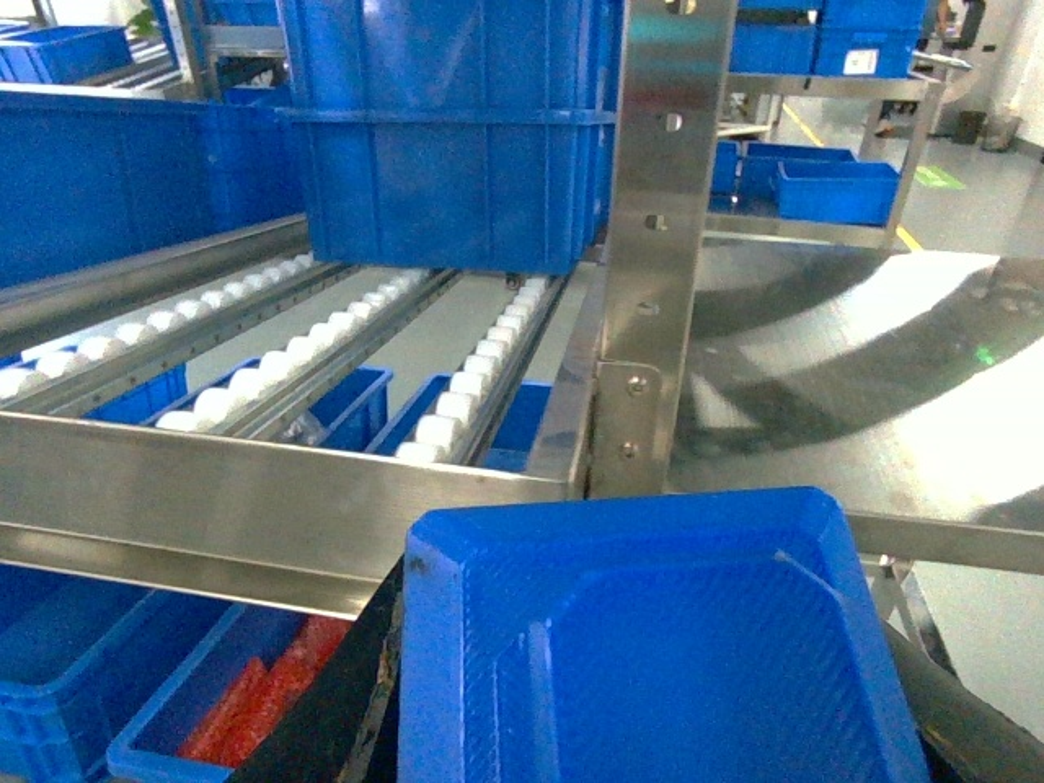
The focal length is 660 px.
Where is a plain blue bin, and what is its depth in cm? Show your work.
Position in the image: (664, 640)
Edge pixels: (403, 636), (881, 636)
Span in the image = 881 - 403 = 478 px
Actual span ~ 4.6 cm
Distance from the camera = focal length * actual span / span in the image = 660 * 4.6 / 478 = 6.4 cm
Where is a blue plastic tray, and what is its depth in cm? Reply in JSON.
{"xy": [240, 637], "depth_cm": 75.2}
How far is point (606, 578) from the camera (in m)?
0.064
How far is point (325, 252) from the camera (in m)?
0.782
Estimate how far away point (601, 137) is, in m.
0.767
